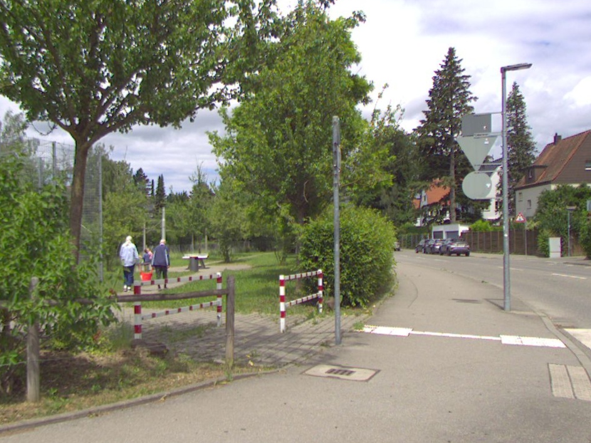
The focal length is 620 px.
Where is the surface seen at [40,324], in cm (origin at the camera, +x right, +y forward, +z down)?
(-215, 500, 83)

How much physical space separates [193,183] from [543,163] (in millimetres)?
39202

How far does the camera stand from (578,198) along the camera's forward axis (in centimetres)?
4778

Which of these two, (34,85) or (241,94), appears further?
(34,85)

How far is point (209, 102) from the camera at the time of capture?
6.42 metres

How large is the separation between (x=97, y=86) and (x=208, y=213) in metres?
43.4

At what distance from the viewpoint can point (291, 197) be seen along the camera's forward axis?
50.5ft

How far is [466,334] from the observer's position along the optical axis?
1047 cm

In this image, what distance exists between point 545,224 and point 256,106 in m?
37.5

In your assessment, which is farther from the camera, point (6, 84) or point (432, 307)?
point (432, 307)

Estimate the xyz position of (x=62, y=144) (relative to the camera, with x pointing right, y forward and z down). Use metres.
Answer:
(-8.68, 22.40, -2.78)

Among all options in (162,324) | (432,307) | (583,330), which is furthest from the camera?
(432,307)

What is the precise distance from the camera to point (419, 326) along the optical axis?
1110 cm

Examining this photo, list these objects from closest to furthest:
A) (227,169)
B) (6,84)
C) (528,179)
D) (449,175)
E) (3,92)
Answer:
1. (6,84)
2. (3,92)
3. (227,169)
4. (528,179)
5. (449,175)

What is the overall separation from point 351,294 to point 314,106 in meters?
4.91

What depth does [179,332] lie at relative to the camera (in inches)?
359

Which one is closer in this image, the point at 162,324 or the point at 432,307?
the point at 162,324

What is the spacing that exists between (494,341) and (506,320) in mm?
2806

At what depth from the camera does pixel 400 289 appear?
17.9 m

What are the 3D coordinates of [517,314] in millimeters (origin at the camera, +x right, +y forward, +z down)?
(4358, 12942, 1773)

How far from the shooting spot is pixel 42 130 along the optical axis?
345 inches

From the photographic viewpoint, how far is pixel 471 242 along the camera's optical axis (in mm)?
65124

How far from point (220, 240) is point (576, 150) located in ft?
132
